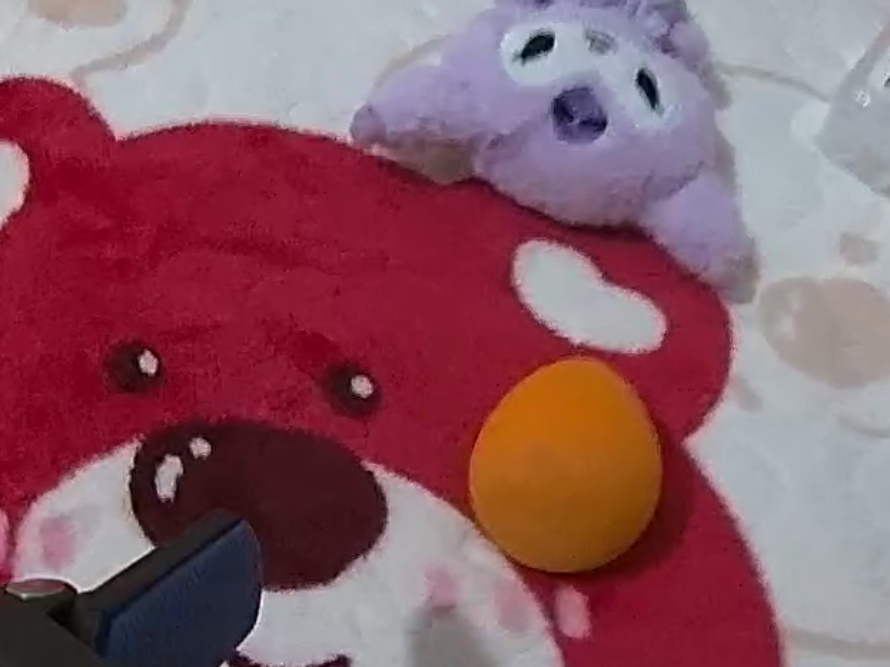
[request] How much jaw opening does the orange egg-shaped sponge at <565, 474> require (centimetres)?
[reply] Roughly 4.4 cm
